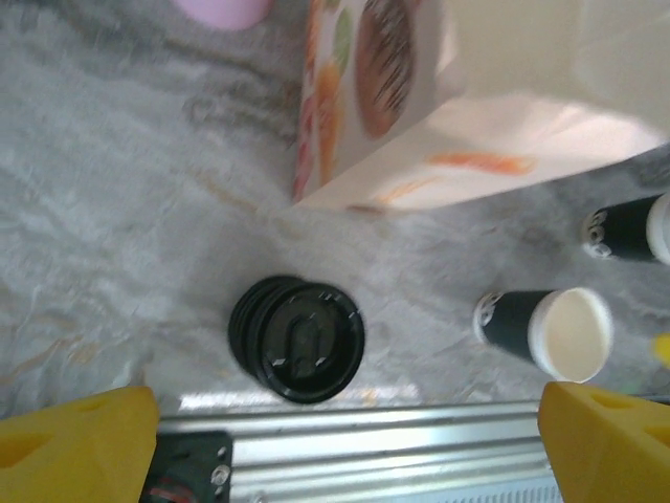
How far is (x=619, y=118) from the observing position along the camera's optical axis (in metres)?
0.173

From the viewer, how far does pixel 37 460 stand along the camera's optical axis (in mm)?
62

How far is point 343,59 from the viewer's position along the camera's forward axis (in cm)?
25.1

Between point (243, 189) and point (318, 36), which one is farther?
point (243, 189)

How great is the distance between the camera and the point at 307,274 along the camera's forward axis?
40.4 cm

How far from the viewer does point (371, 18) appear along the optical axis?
0.685ft

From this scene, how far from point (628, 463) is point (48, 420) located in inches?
3.93

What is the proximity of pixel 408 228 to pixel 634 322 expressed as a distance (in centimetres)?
36.6

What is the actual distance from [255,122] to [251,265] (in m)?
0.136

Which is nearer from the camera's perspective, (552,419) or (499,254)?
(552,419)

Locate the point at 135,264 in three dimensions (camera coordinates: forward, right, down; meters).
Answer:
(0.354, -0.177, 0.011)

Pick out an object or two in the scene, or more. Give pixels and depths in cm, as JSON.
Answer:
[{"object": "black lids", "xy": [295, 337], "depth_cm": 30.8}]

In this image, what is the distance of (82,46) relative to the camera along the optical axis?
34.3cm

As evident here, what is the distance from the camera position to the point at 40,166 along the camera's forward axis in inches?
13.06

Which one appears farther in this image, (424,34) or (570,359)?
(570,359)

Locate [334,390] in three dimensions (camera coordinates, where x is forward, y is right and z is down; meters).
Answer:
(0.307, -0.004, 0.103)

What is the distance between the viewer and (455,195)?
0.292 meters

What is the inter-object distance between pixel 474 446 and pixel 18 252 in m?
0.488
